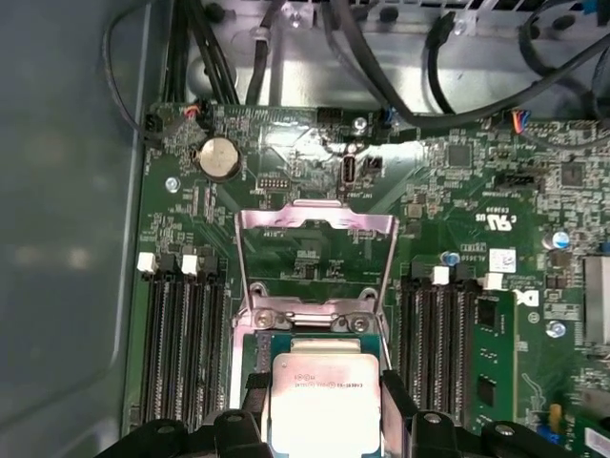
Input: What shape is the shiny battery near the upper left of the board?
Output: Round, like a coin
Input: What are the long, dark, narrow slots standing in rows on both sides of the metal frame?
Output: Memory (RAM) slots
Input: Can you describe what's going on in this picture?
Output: A black gripper is at the bottom of the view, with a processor between its fingers near an open socket on a green circuit board. The board sits inside a grey metal case, with memory slots on either side of the socket and dark cables running across the top.
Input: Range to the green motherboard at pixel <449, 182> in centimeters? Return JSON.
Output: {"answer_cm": 19.3}
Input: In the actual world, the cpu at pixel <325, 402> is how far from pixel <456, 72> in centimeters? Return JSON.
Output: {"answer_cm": 18.6}
